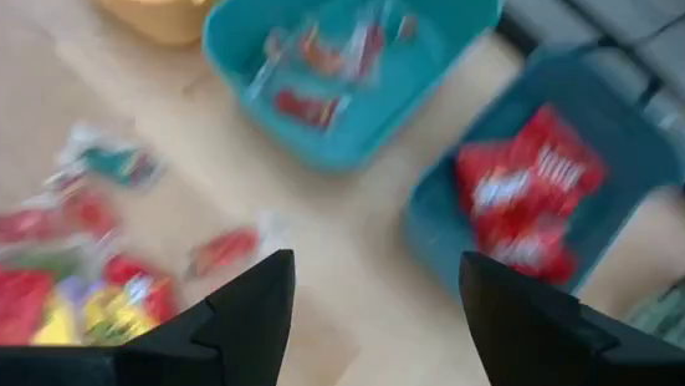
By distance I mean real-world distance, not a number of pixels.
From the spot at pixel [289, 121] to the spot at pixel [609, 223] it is 0.269 m.
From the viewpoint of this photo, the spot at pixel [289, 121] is 0.337 m away.
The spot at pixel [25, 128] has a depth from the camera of 0.305 m.
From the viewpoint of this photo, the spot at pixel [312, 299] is 0.309 m away.
